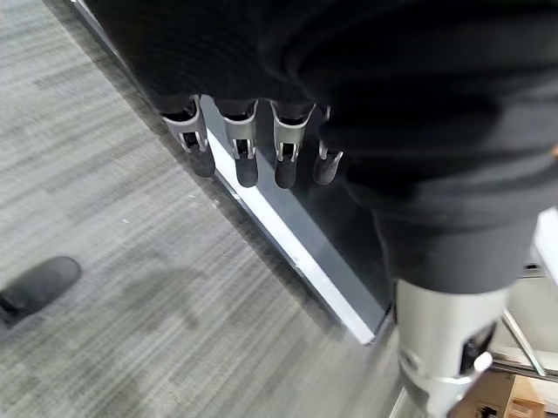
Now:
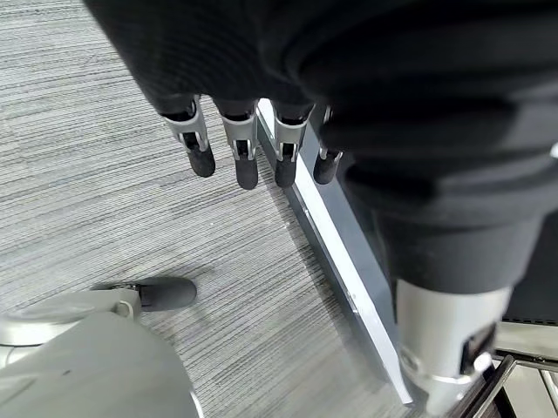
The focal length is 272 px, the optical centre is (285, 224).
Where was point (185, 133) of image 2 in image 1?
on the gripper
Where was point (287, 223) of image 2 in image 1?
[215, 201]
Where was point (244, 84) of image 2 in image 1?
on the gripper
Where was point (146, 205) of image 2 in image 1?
[34, 219]
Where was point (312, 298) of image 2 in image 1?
[260, 270]
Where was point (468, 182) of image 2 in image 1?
on the gripper
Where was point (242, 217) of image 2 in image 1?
[161, 205]
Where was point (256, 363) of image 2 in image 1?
[215, 350]
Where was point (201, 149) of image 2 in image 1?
on the gripper
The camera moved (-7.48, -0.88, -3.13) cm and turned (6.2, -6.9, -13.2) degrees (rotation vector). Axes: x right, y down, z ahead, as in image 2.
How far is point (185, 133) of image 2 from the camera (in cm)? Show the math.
Match in image 1: it moves with the camera, so can't triangulate
Estimated depth: about 13.6 cm
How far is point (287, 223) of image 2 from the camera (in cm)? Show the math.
Match in image 1: (215, 201)
Lens distortion: small
With the camera's turn undone = (215, 201) rotated by (-6.2, 6.9, 13.2) degrees = (253, 219)
Disparity in x = 253 - 287 = -34 px
Pixels from centre = 253 - 285 = -32 px
Depth = (focal length * move right - pixels from centre * move ahead) / disparity = (272 * (-7.48) - (-32) * (-3.13)) / (-34) = (-2034.56 - 100.16) / (-34) = -2134.72 / (-34) = 62.8 cm
